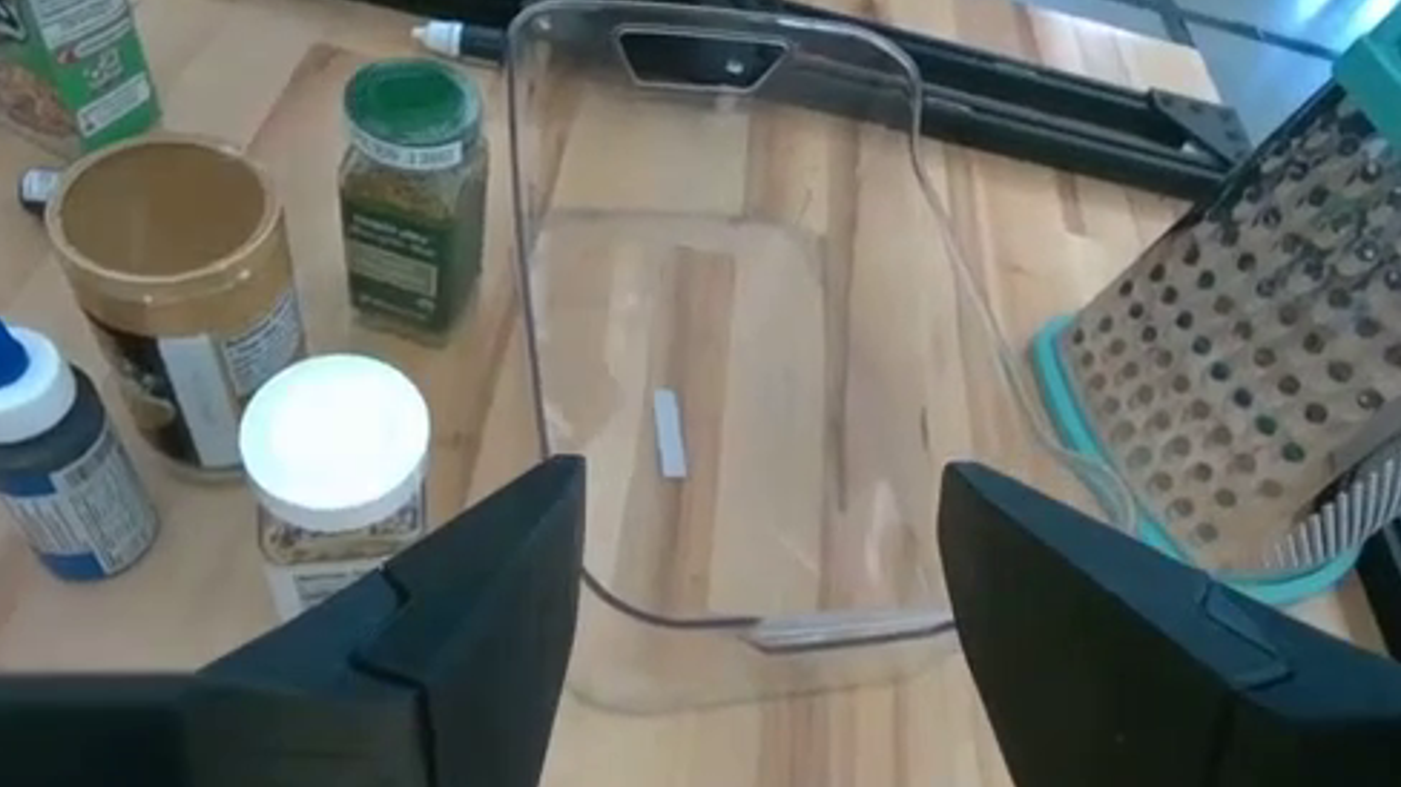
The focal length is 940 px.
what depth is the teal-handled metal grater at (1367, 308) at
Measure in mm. Approx. 308 mm
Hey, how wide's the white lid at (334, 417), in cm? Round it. Approx. 4 cm
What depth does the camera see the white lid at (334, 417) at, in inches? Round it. Approx. 9 in
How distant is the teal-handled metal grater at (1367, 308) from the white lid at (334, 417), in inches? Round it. Approx. 13 in
